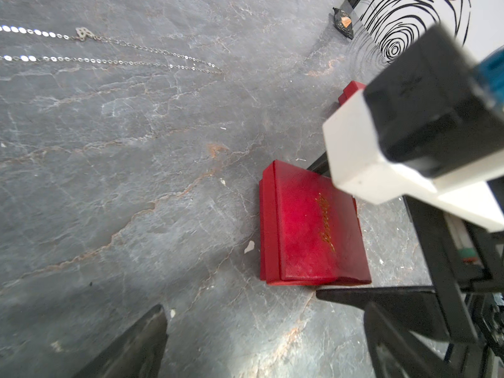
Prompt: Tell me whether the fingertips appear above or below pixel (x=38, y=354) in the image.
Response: above

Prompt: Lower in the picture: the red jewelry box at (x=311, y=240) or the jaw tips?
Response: the jaw tips

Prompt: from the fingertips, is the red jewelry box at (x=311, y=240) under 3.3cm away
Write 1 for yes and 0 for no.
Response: 0

